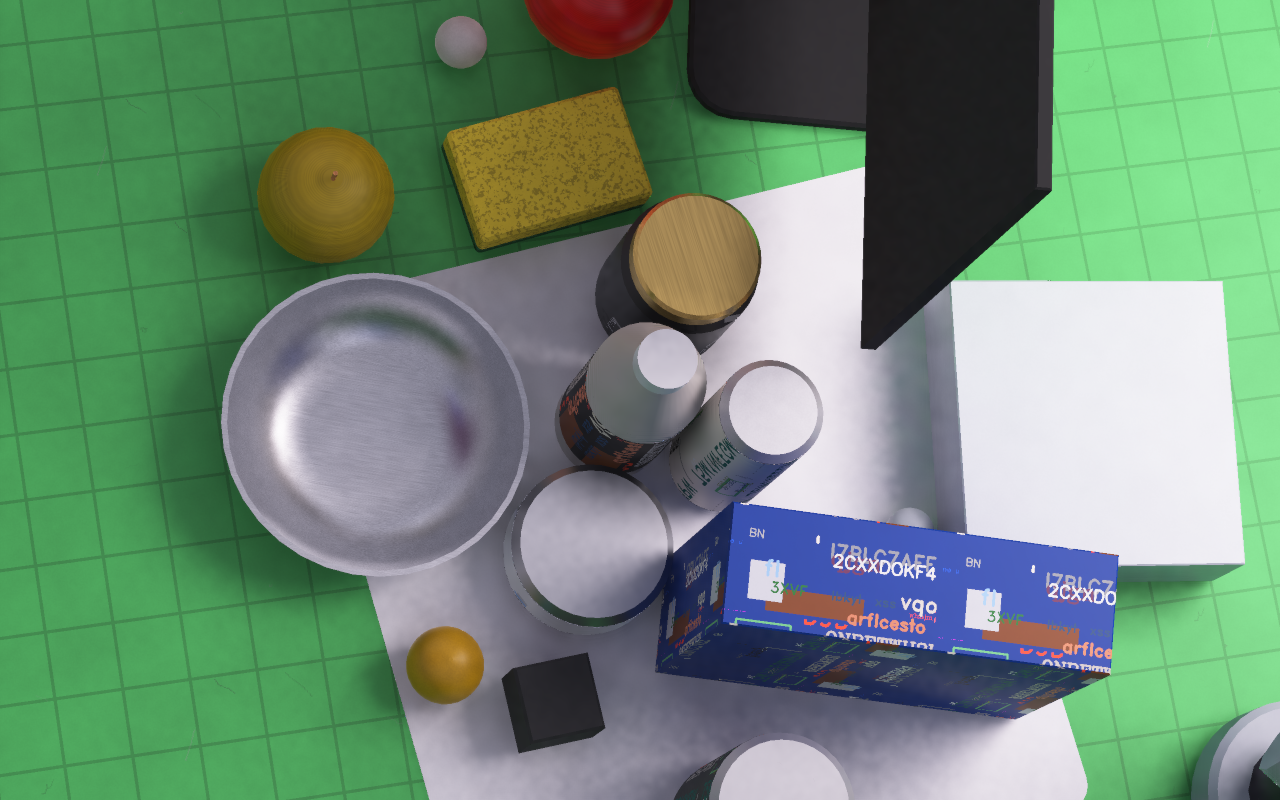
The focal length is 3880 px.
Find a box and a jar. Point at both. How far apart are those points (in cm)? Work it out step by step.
Box: at (1088, 420), depth ≈ 203.9 cm
Jar: at (682, 269), depth ≈ 196.5 cm
Difference in the image plane ≈ 22.8 cm
Depth difference = 203.9 - 196.5 = 7.4 cm
Total distance = sqrt(difference in the image plane^2 + depth difference^2) = sqrt(22.8^2 + 7.4^2) = 24.0 cm
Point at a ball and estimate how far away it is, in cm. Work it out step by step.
Position in the image: (460, 42)
Edge pixels: (435, 42), (486, 42)
Size in the image = 486 - 435 = 51 px
Real size ≈ 2.7 cm
Depth = focal length * real size / size in the image = 3880 * 2.7 / 51 = 205.4 cm
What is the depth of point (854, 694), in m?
2.023
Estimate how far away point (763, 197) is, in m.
2.086
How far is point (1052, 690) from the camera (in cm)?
195.3
